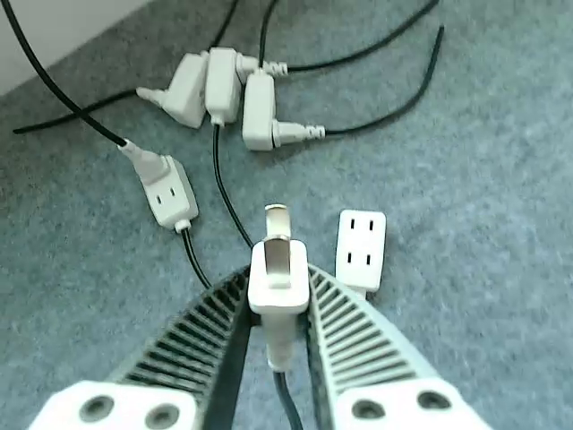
What's the distance to the spot at column 189, row 163 from the camera position?
(A) 125 centimetres (B) 63 centimetres (C) 16 centimetres (D) 32 centimetres
-> D
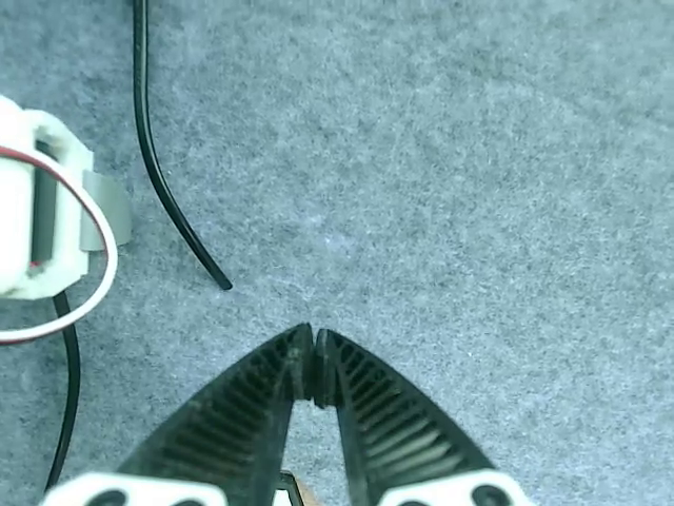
What's the distance to the spot at column 546, row 373 from the camera position?
(A) 14 centimetres (B) 24 centimetres
-> B
